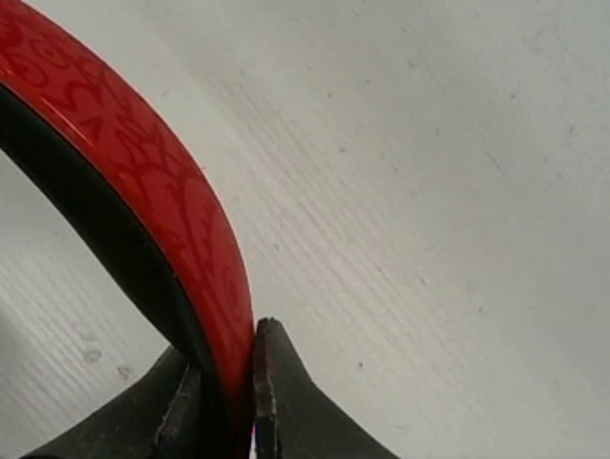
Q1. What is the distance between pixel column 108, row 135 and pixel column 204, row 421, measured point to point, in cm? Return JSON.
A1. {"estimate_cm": 4.7}

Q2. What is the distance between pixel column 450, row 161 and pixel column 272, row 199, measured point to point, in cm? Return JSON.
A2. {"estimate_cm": 8.0}

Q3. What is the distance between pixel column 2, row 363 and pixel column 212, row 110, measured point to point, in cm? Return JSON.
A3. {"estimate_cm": 13.7}

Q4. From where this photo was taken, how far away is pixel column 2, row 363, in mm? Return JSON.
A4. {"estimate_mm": 287}

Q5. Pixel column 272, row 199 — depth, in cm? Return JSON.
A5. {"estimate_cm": 30.4}

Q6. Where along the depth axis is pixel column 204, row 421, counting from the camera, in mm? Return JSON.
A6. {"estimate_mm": 112}

